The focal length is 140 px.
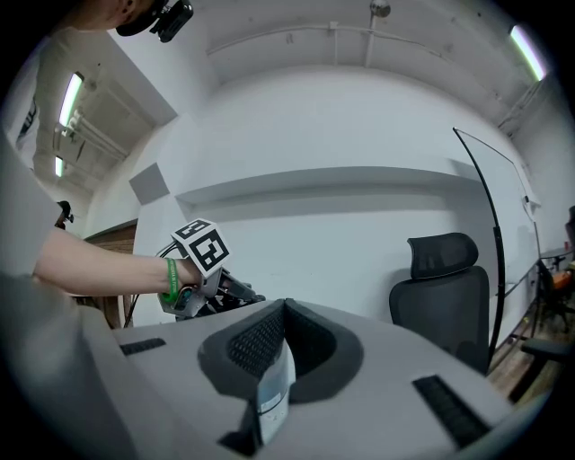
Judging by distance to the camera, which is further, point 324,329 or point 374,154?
point 374,154

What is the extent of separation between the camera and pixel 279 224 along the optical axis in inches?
26.63

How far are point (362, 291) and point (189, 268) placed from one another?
641mm

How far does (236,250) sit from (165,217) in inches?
17.67

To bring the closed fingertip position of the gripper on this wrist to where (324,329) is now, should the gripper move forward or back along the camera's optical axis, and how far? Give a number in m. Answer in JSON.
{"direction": "back", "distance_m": 0.043}

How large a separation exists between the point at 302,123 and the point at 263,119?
9.61 inches

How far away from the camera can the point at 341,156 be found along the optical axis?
525 millimetres

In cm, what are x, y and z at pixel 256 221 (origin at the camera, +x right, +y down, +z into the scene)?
(-15.7, -5.4, 70.2)

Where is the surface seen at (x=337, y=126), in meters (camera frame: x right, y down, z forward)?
(0.264, -0.546, 0.572)

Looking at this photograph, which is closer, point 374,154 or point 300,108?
point 374,154

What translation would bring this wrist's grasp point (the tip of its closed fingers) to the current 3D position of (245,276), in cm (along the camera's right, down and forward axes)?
(-19.5, 16.9, 53.6)

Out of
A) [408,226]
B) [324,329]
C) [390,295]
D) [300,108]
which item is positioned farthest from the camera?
[300,108]

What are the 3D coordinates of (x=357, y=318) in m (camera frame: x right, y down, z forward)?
(0.045, 0.055, 0.072)

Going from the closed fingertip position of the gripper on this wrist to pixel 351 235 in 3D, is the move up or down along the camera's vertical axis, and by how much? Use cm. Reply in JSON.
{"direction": "up", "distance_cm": 3.4}

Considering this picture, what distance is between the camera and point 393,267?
0.53 metres

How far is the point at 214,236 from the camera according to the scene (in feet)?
0.67

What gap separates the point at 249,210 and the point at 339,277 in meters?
0.57

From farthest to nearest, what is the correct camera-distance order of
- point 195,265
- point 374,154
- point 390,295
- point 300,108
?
point 300,108
point 374,154
point 390,295
point 195,265

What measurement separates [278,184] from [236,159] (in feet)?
0.82

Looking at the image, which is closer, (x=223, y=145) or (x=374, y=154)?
(x=374, y=154)

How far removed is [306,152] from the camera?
55.7cm

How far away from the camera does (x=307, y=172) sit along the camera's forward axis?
564mm

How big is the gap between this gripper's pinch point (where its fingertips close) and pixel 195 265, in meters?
0.16

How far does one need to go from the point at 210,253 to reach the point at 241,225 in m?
0.53

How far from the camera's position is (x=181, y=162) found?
27.36 inches

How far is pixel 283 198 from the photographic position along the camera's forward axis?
0.71 meters

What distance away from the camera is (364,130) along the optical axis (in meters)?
0.54
